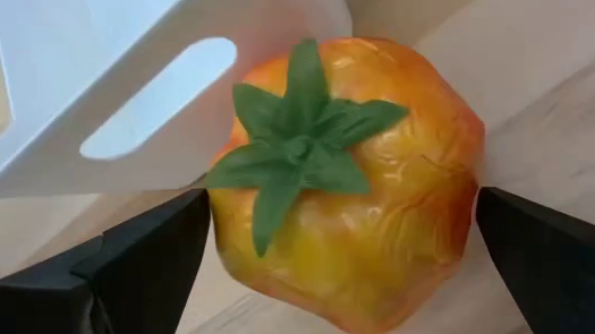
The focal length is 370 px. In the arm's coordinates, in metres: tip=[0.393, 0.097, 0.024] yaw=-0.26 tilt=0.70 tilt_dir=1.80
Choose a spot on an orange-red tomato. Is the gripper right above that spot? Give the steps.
Orange-red tomato: at (340, 185)
Going straight down, the gripper lands at: (343, 206)
Offset right in the picture: about 0.010 m
Offset up in the picture: about 0.002 m
Picture right, in the arm's axes = (cos(yaw), sin(yaw)) = (cos(-0.26), sin(-0.26)) = (0.966, -0.257)
Picture up, in the arm's axes = (-sin(yaw), cos(yaw)) = (0.257, 0.966)
Move = offset right * picture right + offset up * picture up = 0.010 * (0.966, -0.257) + 0.002 * (0.257, 0.966) = (0.010, -0.001) m
Target = tip + move = (0.393, 0.097) + (0.010, -0.001) = (0.403, 0.096) m
Distance to move = sqrt(0.010^2 + (-0.001)^2) = 0.010 m
Lined up (within 0.02 m)? 0.010 < 0.02, so yes
